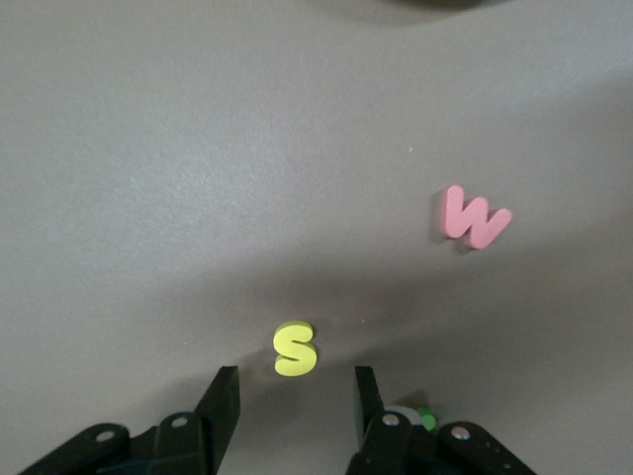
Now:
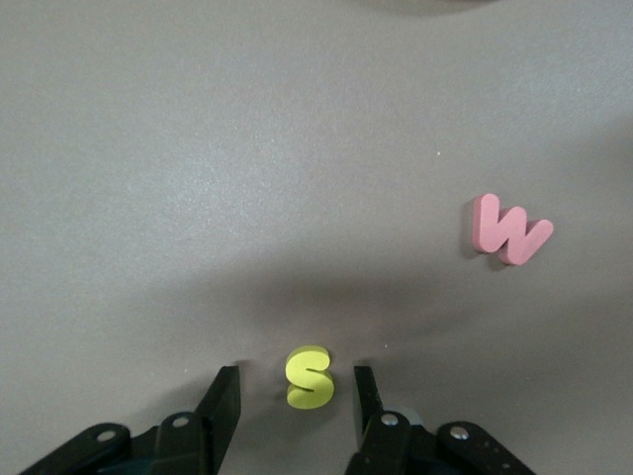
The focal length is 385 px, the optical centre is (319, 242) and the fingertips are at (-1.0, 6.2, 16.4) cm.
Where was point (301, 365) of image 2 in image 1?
[287, 337]
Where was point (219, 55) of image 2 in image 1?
[212, 60]
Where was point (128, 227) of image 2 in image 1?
[131, 215]
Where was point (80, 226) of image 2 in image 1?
[89, 214]
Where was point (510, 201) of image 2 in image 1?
[474, 192]
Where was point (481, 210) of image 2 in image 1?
[447, 200]
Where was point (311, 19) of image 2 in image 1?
[295, 27]
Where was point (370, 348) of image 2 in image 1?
[349, 323]
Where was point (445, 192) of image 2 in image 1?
[416, 184]
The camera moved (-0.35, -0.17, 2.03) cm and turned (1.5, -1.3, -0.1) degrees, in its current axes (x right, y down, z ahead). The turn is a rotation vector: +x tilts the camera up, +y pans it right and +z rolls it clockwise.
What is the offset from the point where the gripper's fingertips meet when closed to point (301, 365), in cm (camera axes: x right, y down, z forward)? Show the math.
Same point in image 1: (287, 337)
Lens distortion: small
Without the rotation = (287, 337) rotated by (-1.5, 1.3, 0.1) degrees = (295, 348)
Disparity in y = 348 - 365 = -17 px
Pixels from centre = 348 - 242 = 106 px
Depth = (focal length * move down - pixels from centre * move ahead) / disparity = (385 * (-0.17) - 106 * 2.03) / (-17) = (-65.45 - 215.18) / (-17) = -280.63 / (-17) = 16.5 cm
Right of the camera = (x - centre x) * depth / focal length = (301 - 319) * 16.5 / 385 = -0.8 cm
Down from the camera = (y - centre y) * depth / focal length = (365 - 242) * 16.5 / 385 = 5.3 cm
Offset = (right, down, depth) - fingertips = (-0.8, 5.3, 16.5) - (-1.0, 6.2, 16.4) = (0.2, -0.9, 0.1) cm
Between the fingers? yes
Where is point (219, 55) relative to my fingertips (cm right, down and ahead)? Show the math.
Same point in image 1: (212, 60)
Lens distortion: small
Without the rotation = (212, 60) rotated by (-1.5, 1.3, 0.1) degrees = (223, 73)
Disparity in y = 73 - 55 = 18 px
Pixels from centre = 73 - 242 = -169 px
Depth = (focal length * move down - pixels from centre * move ahead) / disparity = (385 * (-0.17) - (-169) * 2.03) / 18 = (-65.45 - (-343.07)) / 18 = 277.62 / 18 = 15.4 cm
Right of the camera = (x - centre x) * depth / focal length = (219 - 319) * 15.4 / 385 = -4.0 cm
Down from the camera = (y - centre y) * depth / focal length = (55 - 242) * 15.4 / 385 = -7.5 cm
Offset = (right, down, depth) - fingertips = (-4.0, -7.5, 15.4) - (-1.0, 6.2, 16.4) = (-3.0, -13.7, -1.0) cm
Between the fingers? no
